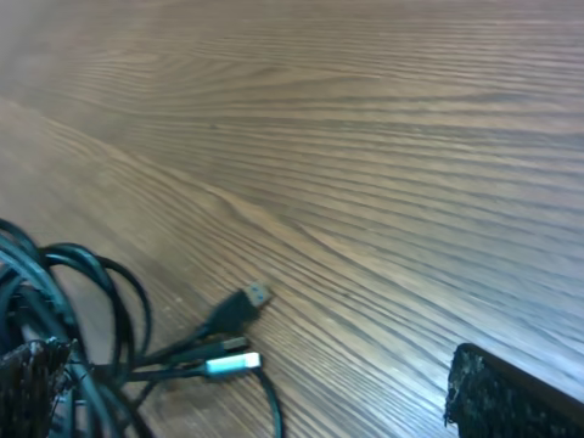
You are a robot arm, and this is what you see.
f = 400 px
camera distance difference the surface at (x=168, y=191) vs the surface at (x=545, y=116):
4 inches
range to the surface at (x=284, y=189):
11 inches
sensor-to-surface at (x=159, y=258) distance:
12 inches
the surface at (x=465, y=303) depth estimate:
8 inches
depth offset the surface at (x=77, y=190) relative to the surface at (x=325, y=276):
6 inches
